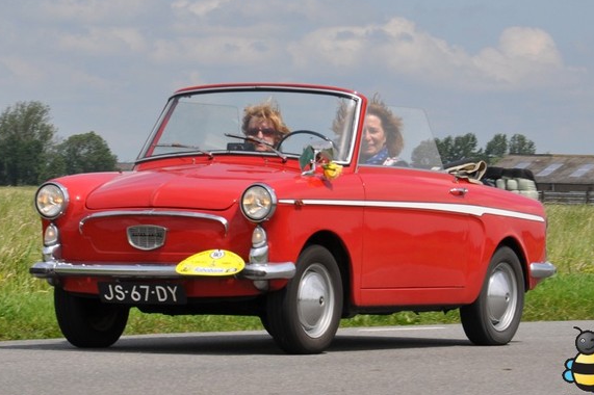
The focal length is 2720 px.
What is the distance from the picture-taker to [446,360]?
651 inches

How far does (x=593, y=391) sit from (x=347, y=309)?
387 cm

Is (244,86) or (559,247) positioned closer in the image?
(244,86)

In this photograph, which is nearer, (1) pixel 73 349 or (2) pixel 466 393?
(2) pixel 466 393

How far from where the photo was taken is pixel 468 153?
25549 mm

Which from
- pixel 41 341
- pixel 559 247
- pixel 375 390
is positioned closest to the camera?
pixel 375 390

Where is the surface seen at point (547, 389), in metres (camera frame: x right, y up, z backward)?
(1.27, -0.97, -13.81)

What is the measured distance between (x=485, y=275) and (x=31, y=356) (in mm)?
5067

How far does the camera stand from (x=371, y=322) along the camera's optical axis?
2522cm

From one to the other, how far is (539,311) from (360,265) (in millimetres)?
10889

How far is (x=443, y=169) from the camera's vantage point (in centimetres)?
2026

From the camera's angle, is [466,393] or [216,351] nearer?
[466,393]

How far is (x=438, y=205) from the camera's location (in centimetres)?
1895

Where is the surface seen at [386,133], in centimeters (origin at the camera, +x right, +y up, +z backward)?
(64, 45, -1931)

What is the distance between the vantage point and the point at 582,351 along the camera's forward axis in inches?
660

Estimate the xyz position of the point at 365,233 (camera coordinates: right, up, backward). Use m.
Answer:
(0.44, -0.23, -17.43)

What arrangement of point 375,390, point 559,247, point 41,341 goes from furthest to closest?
1. point 559,247
2. point 41,341
3. point 375,390

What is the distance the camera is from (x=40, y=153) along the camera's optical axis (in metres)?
61.5

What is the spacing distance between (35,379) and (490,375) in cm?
283

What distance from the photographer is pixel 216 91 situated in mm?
19546

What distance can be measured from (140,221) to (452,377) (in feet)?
8.63

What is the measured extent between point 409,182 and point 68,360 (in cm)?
405

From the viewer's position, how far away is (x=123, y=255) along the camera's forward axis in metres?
16.4
